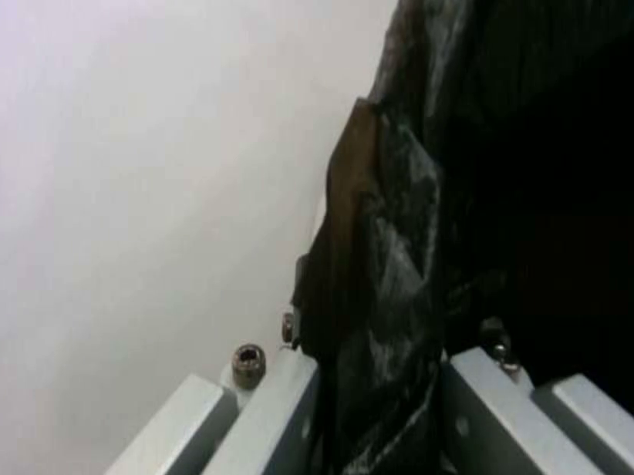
### What's the camera's distance to the surface at (64, 99)? A rough figure will do. Write numbers in words.
twenty-two centimetres

### I'd like the distance from the camera to the surface at (50, 227). A rough figure will do. Write numbers in words.
twenty-one centimetres

### depth of the surface at (224, 269)
A rough figure will do. Write numbers in words.
twenty-three centimetres

### From the viewpoint of this shot, is the surface at (136, 106) under 40 centimetres away?
yes

### Give me the range from the camera to the surface at (190, 294). A rough figure will do. Write numbers in words.
twenty-two centimetres

